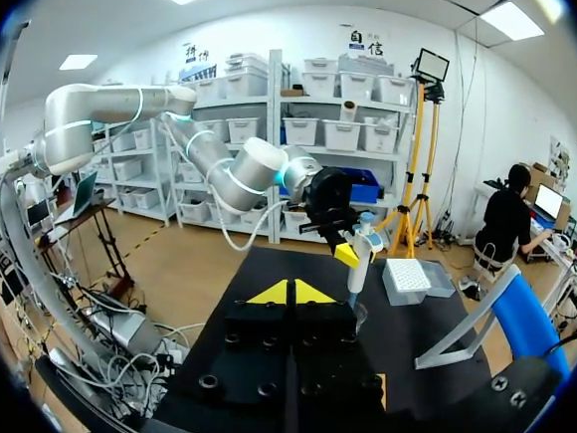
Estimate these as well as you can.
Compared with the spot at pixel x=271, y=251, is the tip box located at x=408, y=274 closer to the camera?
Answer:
Yes
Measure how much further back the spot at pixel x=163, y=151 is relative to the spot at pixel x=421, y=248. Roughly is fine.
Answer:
About 48 cm
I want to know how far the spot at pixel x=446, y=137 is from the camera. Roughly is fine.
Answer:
About 172 cm
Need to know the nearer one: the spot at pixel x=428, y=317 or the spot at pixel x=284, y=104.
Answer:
The spot at pixel x=428, y=317
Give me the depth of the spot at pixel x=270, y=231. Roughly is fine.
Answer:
About 206 cm
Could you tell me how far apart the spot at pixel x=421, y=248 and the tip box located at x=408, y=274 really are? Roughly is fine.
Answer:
About 188 cm
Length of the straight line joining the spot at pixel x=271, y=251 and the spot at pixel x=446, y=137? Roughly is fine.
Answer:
About 229 cm
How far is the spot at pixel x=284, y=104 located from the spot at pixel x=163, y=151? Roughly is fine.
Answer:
About 185 cm
